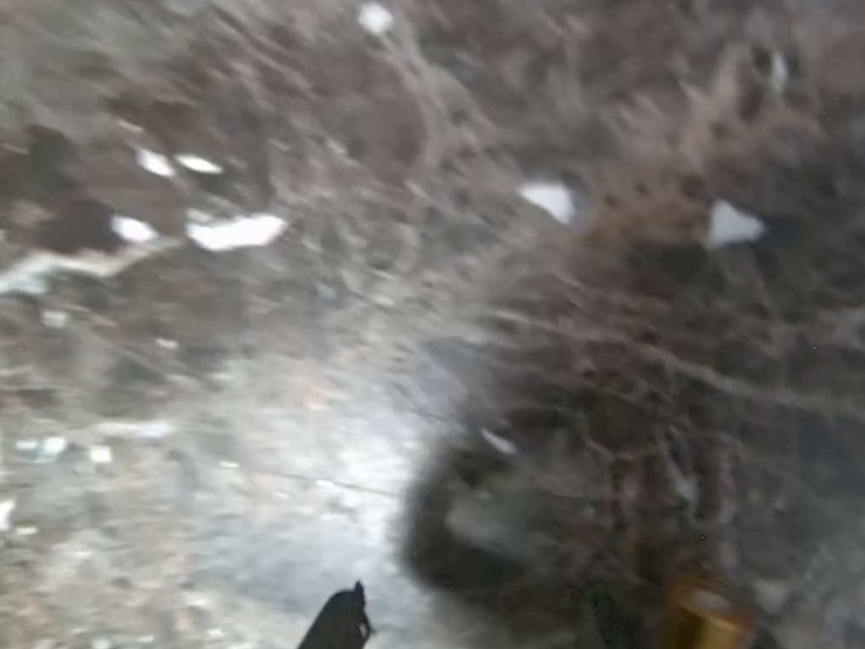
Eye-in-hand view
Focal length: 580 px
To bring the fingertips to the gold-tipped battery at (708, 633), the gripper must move 41 millimeters right, 6 millimeters down and 0 millimeters forward.
